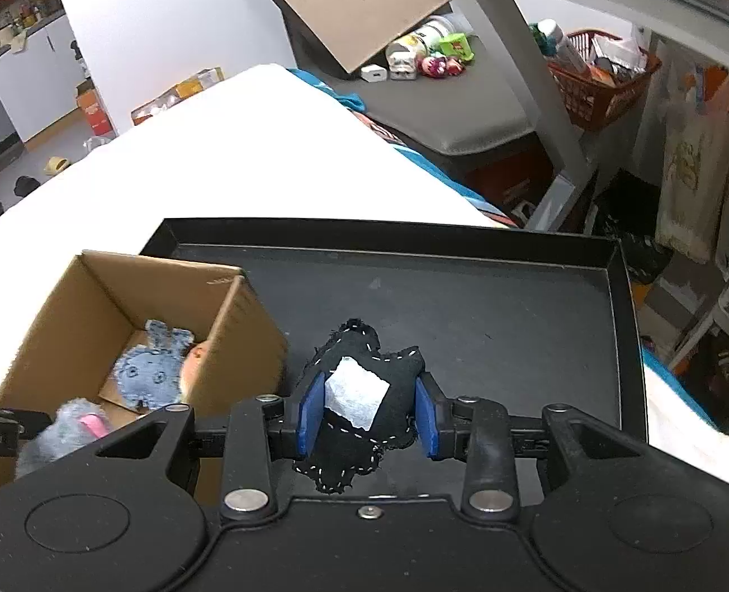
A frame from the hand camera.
Operator: From the camera, how far is point (407, 74) in cm? Leave out the unit.
Robot: 61.4
Operator: Please report the distance between the lens and point (227, 242). Report lengths in cm. Leave out the unit.
Robot: 36.5
Operator: Looking at this photo, what's the depth of point (152, 146) in cm? Leave out the unit.
Robot: 54.7
Operator: Depth order question: does point (231, 360) come after point (684, 344) going away from the camera?
Robot: no
Operator: Depth estimate for point (121, 144), please. Report lengths in cm. Leave out the unit.
Robot: 58.4
Operator: What's the range from the camera to point (620, 77) in cm? Leave out the unit.
Robot: 44.3
Operator: Work out how far point (121, 144) is from point (684, 344). Report lengths in cm. Leave out the unit.
Robot: 101.5
